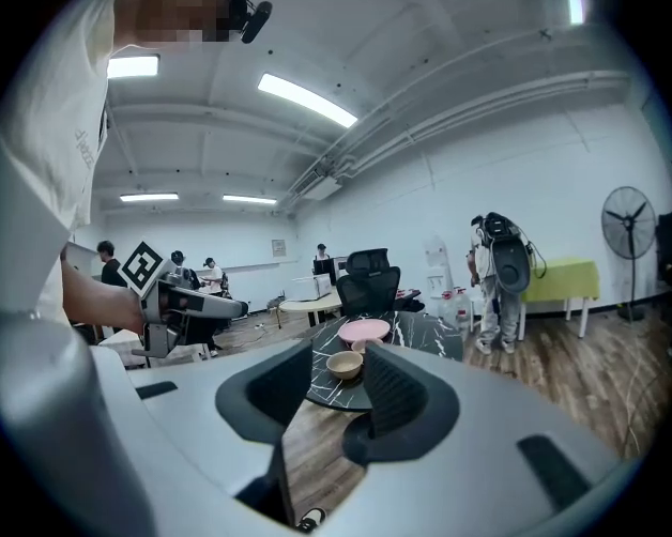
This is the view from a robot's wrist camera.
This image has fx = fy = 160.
Q: What's the camera's distance to the bowl at (346, 364)? Write numbers in words. Don't guess: give "missing" if it isn't shown.
A: fifty-one centimetres
Q: The spot at (332, 137): less than 500 centimetres from camera?
A: yes
